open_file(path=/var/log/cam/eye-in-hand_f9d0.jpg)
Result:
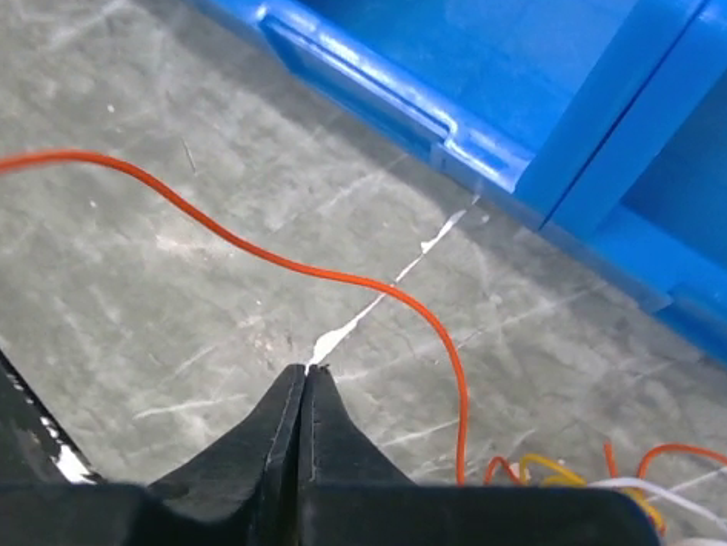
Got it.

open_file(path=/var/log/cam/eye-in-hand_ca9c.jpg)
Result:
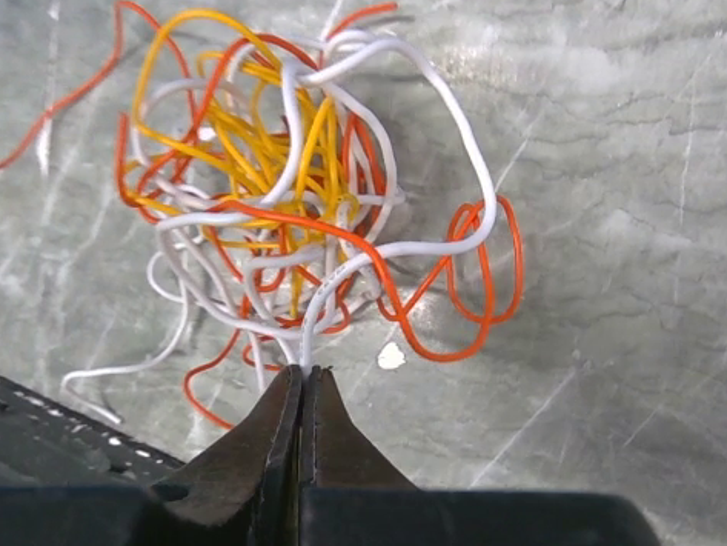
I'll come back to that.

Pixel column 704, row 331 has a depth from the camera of 16.9 cm.
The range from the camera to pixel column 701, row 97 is 16.5 cm.
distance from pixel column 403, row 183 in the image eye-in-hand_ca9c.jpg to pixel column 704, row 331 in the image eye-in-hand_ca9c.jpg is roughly 9.7 cm
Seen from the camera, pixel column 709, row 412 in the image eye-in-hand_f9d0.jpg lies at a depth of 21.8 cm.
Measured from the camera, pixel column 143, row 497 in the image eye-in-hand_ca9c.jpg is 3.4 cm away.
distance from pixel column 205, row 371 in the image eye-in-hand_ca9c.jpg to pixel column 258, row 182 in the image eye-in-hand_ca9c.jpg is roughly 8.9 cm
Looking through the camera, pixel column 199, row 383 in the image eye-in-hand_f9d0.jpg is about 25.2 cm away.
